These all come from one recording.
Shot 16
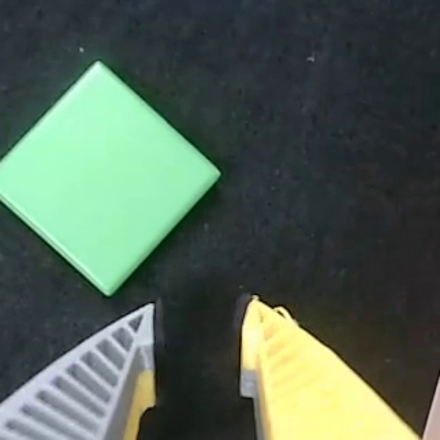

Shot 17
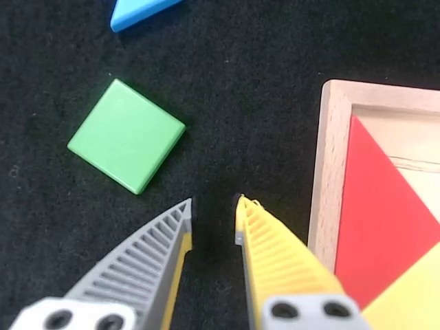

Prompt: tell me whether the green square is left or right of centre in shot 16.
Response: left

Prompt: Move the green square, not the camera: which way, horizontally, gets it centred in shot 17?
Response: right

